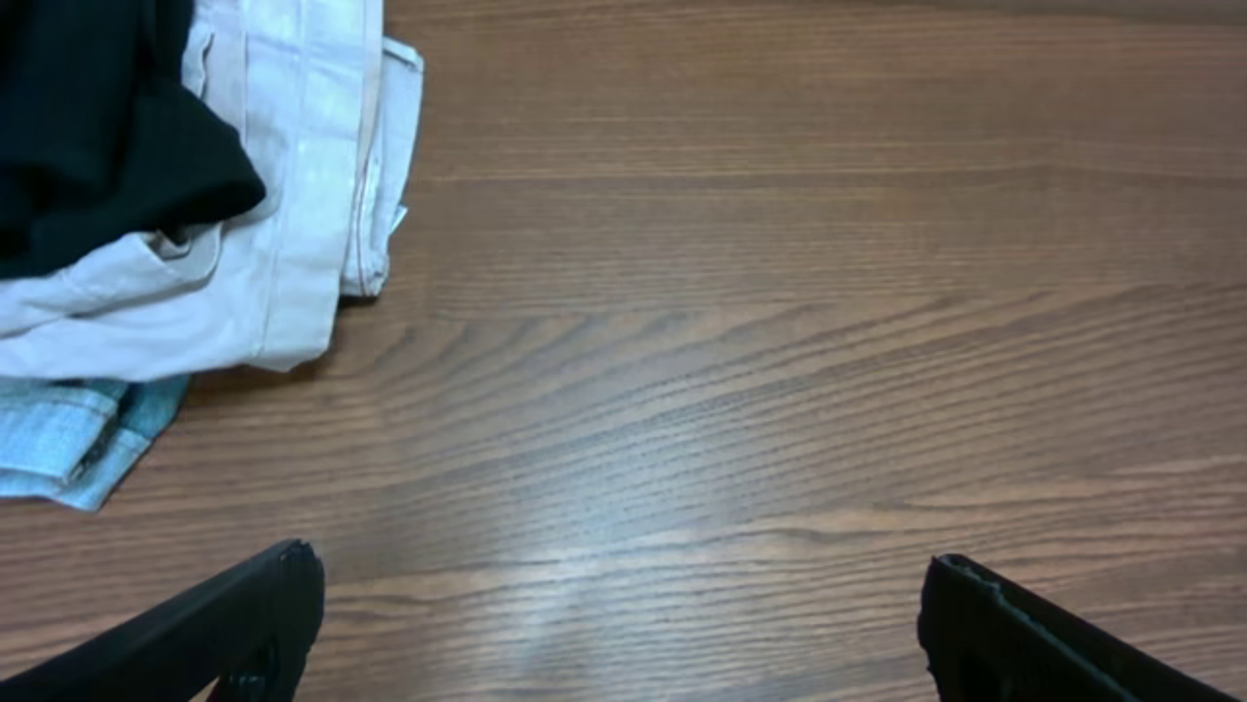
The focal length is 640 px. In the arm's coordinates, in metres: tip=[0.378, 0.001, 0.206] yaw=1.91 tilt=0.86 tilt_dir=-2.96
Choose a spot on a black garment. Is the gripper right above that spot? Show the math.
Black garment: pixel (123, 158)
Going straight down, the gripper lands at: (534, 601)
Gap right in the picture: about -0.161 m
Gap up in the picture: about 0.142 m
Picture right, in the arm's axes = (cos(yaw), sin(yaw)) = (cos(1.91), sin(1.91)) = (-0.333, 0.943)
Picture up, in the arm's axes = (-sin(yaw), cos(yaw)) = (-0.943, -0.333)
Move = gap right * picture right + gap up * picture up = -0.161 * (-0.333, 0.943) + 0.142 * (-0.943, -0.333) = (-0.080, -0.199) m
Target = tip + move = (0.378, 0.001) + (-0.080, -0.199) = (0.298, -0.198) m
Length of the move = sqrt((-0.080)^2 + (-0.199)^2) = 0.214 m
Lined up (within 0.02 m)? 0.214 >= 0.02, so no
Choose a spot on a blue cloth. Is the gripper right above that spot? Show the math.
Blue cloth: pixel (80, 426)
Going straight down, the gripper lands at: (534, 601)
Gap right in the picture: about -0.177 m
Gap up in the picture: about 0.057 m
Picture right, in the arm's axes = (cos(yaw), sin(yaw)) = (cos(1.91), sin(1.91)) = (-0.333, 0.943)
Picture up, in the arm's axes = (-sin(yaw), cos(yaw)) = (-0.943, -0.333)
Move = gap right * picture right + gap up * picture up = -0.177 * (-0.333, 0.943) + 0.057 * (-0.943, -0.333) = (0.005, -0.186) m
Target = tip + move = (0.378, 0.001) + (0.005, -0.186) = (0.383, -0.185) m
Length of the move = sqrt(0.005^2 + (-0.186)^2) = 0.186 m
Lined up (within 0.02 m)? 0.186 >= 0.02, so no
